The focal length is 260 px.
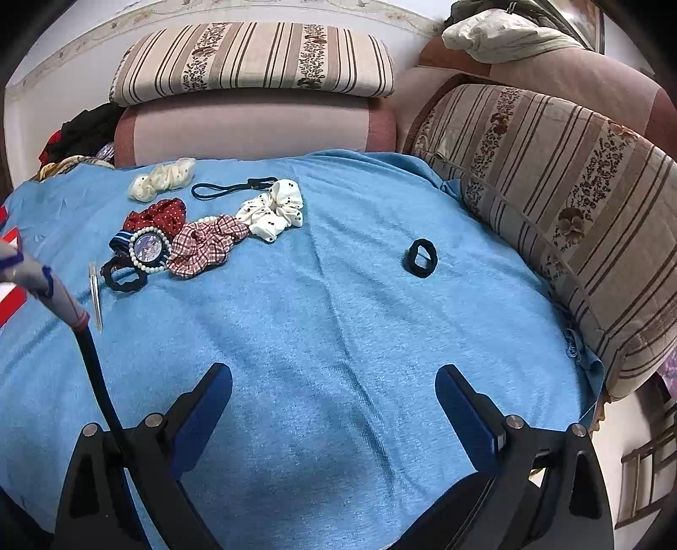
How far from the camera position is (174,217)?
25.8 cm

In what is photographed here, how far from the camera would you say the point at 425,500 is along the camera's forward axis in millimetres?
133

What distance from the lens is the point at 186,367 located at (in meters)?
0.172

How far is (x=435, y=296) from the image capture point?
269 mm

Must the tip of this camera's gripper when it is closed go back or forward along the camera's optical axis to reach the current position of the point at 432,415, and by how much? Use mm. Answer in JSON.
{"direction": "forward", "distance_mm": 46}

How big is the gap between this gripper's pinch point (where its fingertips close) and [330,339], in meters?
0.084

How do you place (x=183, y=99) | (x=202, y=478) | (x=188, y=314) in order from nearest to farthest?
(x=202, y=478), (x=188, y=314), (x=183, y=99)

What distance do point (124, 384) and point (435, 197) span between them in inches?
22.50

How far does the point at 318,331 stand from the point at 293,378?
0.160ft

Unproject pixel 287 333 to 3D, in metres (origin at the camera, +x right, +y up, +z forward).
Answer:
(-0.039, -0.034, 0.213)

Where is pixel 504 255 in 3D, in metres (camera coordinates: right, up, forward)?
(0.278, 0.060, 0.356)

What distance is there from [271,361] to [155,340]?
0.343 ft

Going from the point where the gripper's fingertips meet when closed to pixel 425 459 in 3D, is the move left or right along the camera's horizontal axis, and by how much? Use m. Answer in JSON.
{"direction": "right", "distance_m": 0.065}

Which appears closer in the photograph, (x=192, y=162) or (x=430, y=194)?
(x=192, y=162)

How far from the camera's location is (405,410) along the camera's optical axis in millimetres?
177

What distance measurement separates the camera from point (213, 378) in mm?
94

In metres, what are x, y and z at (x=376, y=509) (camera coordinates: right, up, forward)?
(0.029, -0.148, 0.130)

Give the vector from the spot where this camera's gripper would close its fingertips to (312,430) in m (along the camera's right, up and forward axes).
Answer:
(-0.016, -0.058, 0.030)

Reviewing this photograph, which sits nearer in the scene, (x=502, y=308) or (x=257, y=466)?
(x=257, y=466)

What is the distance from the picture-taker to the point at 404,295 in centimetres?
26.4

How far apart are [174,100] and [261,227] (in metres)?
0.517

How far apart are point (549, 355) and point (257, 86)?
28.90 inches

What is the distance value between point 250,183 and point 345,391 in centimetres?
35.8

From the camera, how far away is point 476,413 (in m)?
0.072

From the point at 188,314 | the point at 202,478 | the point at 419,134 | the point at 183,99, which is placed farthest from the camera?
the point at 419,134

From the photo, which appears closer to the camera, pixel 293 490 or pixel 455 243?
pixel 293 490

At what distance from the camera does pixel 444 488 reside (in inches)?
5.40
